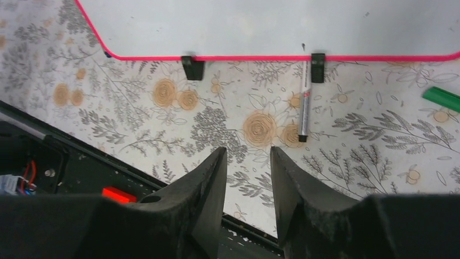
Do you know how far the fingertips are from the marker at [450, 101]? Answer in cm. Leave out the unit.

20.0

Are the gripper and the whiteboard at [160, 19] aligned to within 5 centimetres? Yes or no?

no

How far ahead of the fingertips is the whiteboard at [160, 19], measured along the gripper's pointing direction? Answer in cm. Leave out the unit.

18.9

